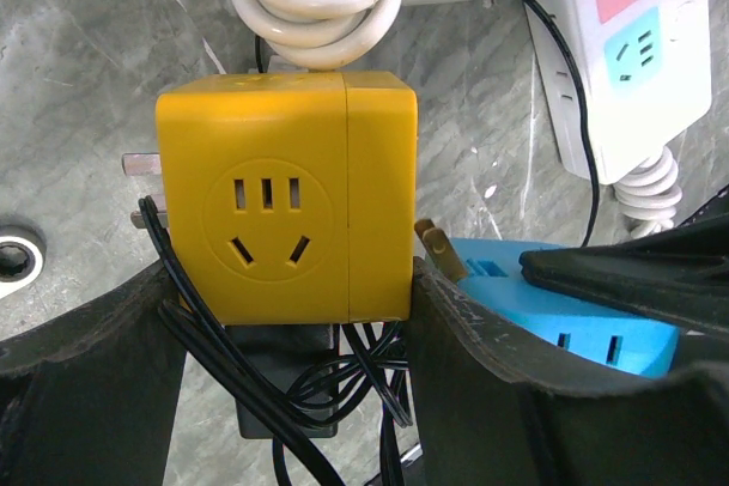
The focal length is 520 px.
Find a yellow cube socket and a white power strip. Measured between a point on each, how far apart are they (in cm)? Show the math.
Yellow cube socket: at (290, 145), depth ≈ 11.6 cm
White power strip: at (627, 6), depth ≈ 22.1 cm
Offset in the image plane ≈ 15.6 cm
Depth offset = 22.1 - 11.6 = 10.5 cm
Distance = √(offset in the image plane² + depth offset²) = √(15.6² + 10.5²) = 18.8 cm
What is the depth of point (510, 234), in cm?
29.0
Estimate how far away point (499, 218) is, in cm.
28.3
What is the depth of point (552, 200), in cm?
29.5
